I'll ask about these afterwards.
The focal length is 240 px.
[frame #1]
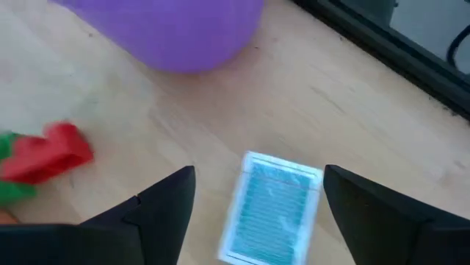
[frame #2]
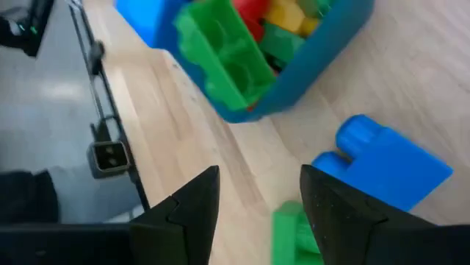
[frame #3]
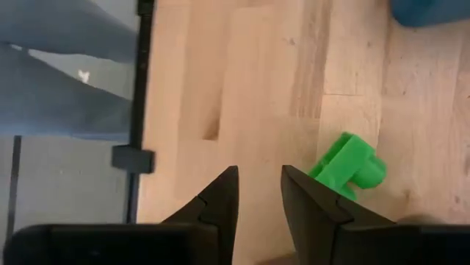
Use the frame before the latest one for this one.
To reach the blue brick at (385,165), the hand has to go right.
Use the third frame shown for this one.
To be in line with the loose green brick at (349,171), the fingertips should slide 73mm to the right.
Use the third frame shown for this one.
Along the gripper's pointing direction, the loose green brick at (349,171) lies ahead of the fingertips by 58mm.
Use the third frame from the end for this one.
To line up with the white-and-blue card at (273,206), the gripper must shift right.
